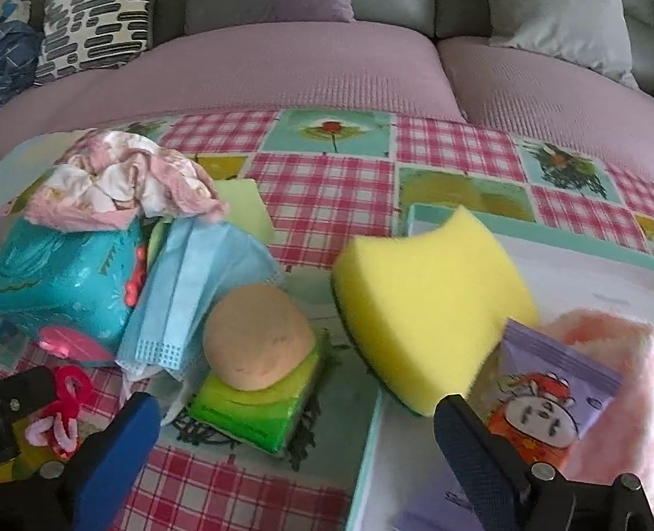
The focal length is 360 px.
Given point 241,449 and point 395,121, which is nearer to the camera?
point 241,449

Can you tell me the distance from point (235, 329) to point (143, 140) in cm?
11.9

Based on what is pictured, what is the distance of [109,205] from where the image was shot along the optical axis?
132mm

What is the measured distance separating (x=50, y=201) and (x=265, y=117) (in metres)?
0.281

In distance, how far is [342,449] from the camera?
15.6cm

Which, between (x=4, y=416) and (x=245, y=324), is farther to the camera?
(x=245, y=324)

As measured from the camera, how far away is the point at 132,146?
0.161 m

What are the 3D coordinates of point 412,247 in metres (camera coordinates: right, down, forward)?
(0.037, -0.008, 0.151)

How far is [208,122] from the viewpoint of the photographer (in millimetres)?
363

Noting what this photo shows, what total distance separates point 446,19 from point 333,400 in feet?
3.083

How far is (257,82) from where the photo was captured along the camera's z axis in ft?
1.476

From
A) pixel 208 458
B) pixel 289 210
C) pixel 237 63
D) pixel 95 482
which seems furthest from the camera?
pixel 237 63

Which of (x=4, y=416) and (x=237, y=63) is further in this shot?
(x=237, y=63)

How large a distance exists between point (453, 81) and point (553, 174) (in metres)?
0.340

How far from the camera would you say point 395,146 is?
12.30 inches

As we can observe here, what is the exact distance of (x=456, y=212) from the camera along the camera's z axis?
0.180m

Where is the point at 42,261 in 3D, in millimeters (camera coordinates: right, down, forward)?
(-128, -5, 124)

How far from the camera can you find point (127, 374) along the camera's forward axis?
0.153 meters

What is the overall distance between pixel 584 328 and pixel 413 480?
0.112 m

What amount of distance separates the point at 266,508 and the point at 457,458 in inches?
3.99

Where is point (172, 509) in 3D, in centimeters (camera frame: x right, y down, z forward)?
(-7.4, 12.0, 13.3)

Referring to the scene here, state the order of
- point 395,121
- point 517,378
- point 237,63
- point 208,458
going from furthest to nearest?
point 237,63 → point 395,121 → point 208,458 → point 517,378

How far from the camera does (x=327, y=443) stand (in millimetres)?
158
